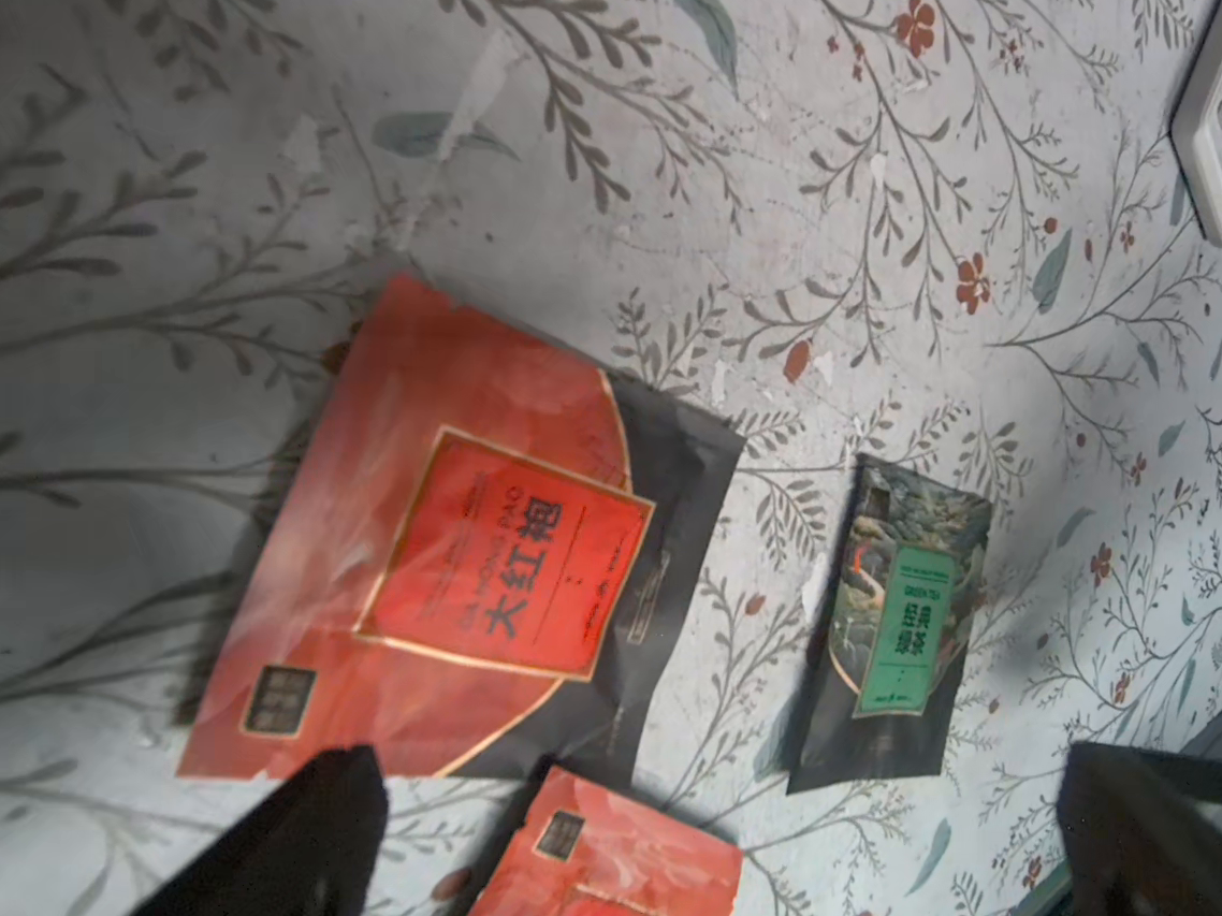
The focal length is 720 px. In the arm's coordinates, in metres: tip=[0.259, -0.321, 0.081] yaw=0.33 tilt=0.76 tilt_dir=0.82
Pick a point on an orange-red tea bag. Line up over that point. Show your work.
Orange-red tea bag: at (453, 555)
Going straight down, the gripper lands at: (516, 617)
Offset right in the image ~ -0.011 m
Offset up in the image ~ 0.013 m
Image right, in the arm's axes = (cos(yaw), sin(yaw)) = (cos(0.33), sin(0.33)) = (0.946, 0.324)
Image up, in the arm's axes = (-sin(yaw), cos(yaw)) = (-0.324, 0.946)
Move = offset right * image right + offset up * image up = -0.011 * (0.946, 0.324) + 0.013 * (-0.324, 0.946) = (-0.015, 0.009) m
Goal = tip + move = (0.259, -0.321) + (-0.015, 0.009) = (0.244, -0.312) m
Distance to move = sqrt((-0.015)**2 + 0.009**2) = 0.017 m
Lined up to begin with (within 0.02 m)? 0.017 < 0.02, so yes
